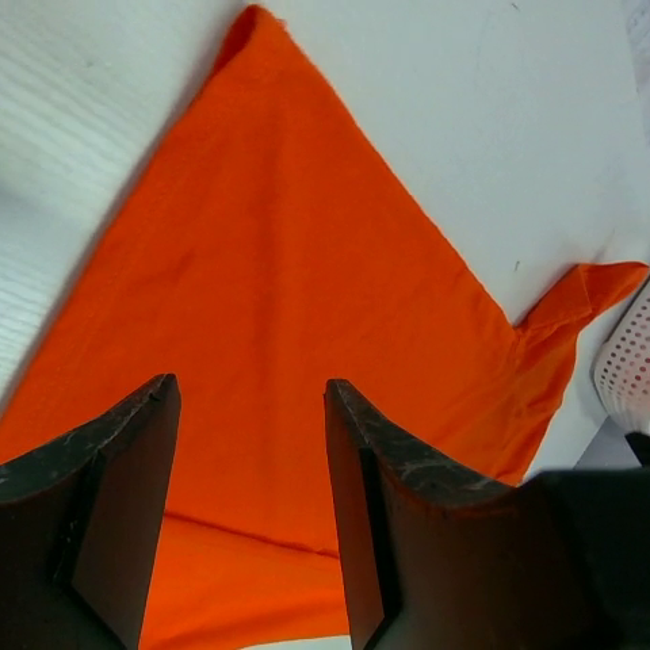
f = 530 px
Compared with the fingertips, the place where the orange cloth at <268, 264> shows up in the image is higher.
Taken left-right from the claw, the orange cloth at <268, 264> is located 0.5 cm to the right.
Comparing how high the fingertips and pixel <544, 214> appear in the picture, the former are lower.
